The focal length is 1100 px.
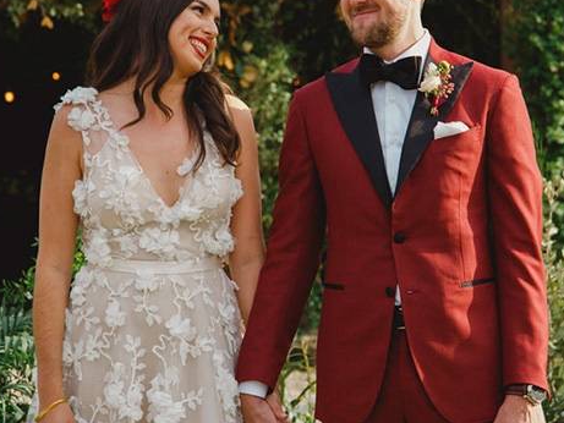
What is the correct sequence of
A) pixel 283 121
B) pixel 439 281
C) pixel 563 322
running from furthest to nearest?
pixel 283 121
pixel 563 322
pixel 439 281

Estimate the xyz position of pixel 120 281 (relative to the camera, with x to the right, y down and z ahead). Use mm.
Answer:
(-404, 176, 2775)

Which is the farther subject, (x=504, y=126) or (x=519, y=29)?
(x=519, y=29)

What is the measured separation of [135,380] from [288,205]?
1.88ft

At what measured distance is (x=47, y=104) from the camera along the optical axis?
1225cm

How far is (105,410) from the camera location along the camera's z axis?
2.74 m

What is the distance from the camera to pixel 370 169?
264 centimetres

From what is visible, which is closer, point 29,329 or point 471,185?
point 471,185

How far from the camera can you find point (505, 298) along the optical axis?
101 inches

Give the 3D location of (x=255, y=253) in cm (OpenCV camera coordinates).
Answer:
(-7, 11, 291)

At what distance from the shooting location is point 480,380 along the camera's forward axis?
8.42 ft

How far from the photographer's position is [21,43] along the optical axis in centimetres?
1118

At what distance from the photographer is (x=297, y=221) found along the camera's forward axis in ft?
9.05

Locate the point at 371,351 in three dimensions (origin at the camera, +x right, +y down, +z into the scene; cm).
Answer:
(21, 33, 260)

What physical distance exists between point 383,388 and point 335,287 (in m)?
0.26

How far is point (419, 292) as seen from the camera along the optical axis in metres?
2.57

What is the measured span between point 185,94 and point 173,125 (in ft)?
0.38

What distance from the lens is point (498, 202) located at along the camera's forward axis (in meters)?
2.57

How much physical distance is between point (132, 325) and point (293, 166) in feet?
1.85

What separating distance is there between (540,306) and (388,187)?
1.46 ft

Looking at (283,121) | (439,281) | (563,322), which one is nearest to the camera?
(439,281)

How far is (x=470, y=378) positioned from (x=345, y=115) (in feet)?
2.29
